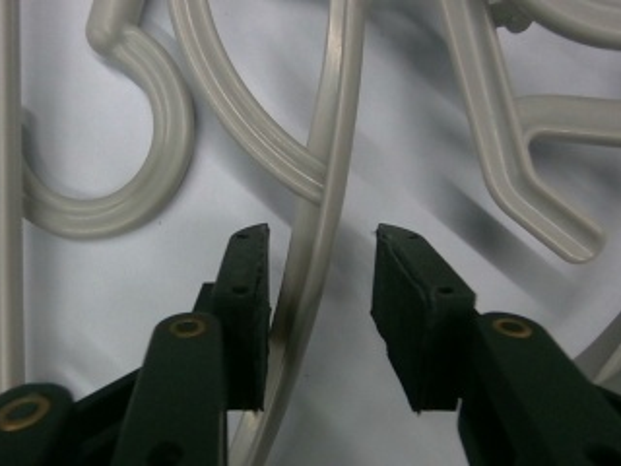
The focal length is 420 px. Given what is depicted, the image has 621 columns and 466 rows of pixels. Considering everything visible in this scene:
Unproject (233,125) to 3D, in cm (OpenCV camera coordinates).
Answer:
(-2.0, -2.8, 11.1)

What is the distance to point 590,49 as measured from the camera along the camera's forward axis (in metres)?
0.124

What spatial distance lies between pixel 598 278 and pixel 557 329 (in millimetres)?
18

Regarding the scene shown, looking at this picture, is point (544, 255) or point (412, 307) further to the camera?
point (544, 255)

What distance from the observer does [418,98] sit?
0.123 meters

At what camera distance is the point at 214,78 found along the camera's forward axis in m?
0.112

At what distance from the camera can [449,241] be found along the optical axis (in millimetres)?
122

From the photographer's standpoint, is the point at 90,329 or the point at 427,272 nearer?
the point at 427,272

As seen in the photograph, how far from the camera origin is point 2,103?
11.7cm

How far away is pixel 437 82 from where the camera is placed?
0.123 m

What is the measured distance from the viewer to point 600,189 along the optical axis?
0.404 ft

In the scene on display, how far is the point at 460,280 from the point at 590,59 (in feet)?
0.303

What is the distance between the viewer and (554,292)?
0.400ft

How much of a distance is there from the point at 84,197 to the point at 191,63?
0.051 metres

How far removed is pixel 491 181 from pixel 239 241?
5.9cm

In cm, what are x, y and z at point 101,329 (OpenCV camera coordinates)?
(-6.1, 2.8, 12.0)
